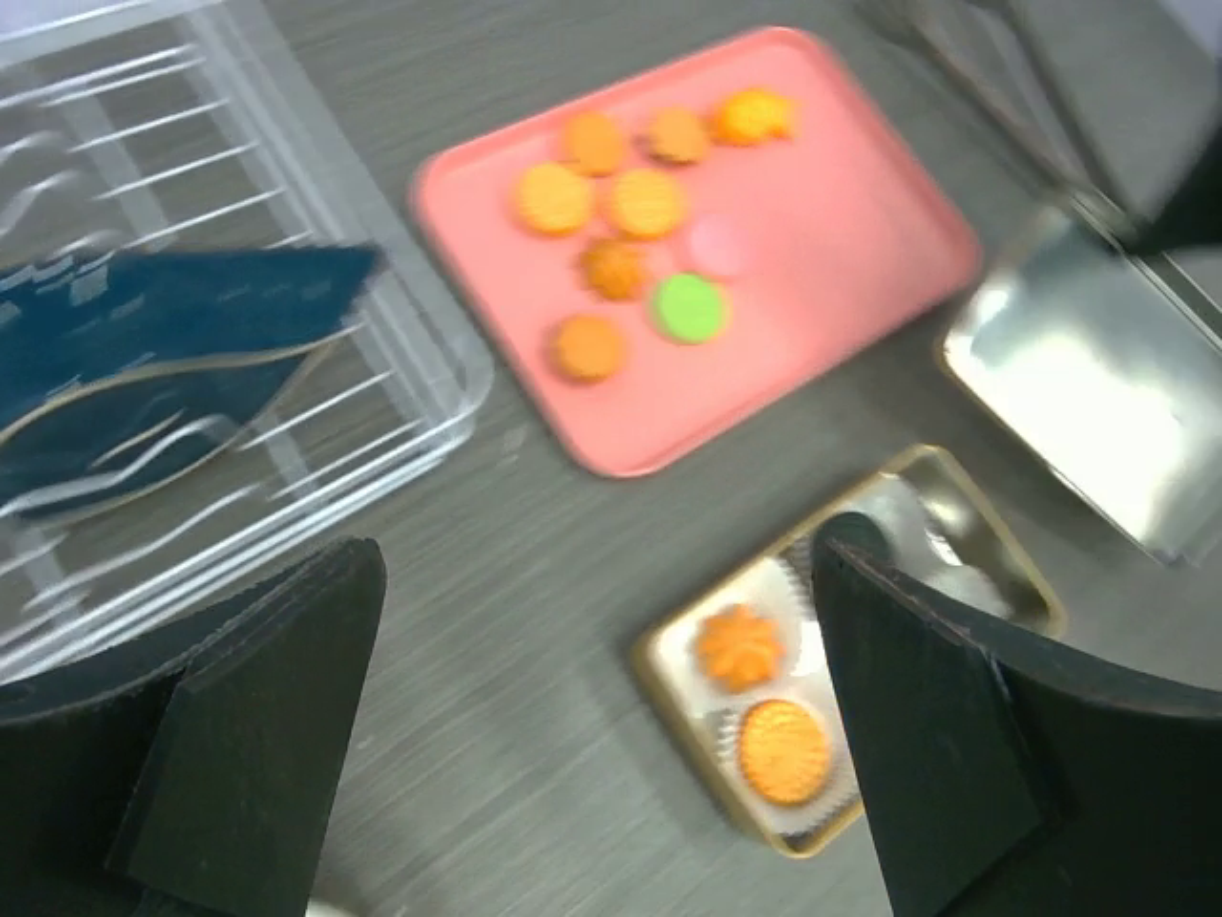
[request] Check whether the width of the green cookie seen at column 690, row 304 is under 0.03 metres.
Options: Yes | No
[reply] No
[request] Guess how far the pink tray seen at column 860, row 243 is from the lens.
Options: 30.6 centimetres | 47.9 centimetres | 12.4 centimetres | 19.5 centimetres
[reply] 47.9 centimetres
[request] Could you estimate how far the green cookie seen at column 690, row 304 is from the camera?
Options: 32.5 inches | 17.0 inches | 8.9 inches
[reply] 17.0 inches
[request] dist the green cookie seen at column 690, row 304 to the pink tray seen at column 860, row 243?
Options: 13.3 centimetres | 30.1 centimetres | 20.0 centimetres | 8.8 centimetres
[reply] 13.3 centimetres
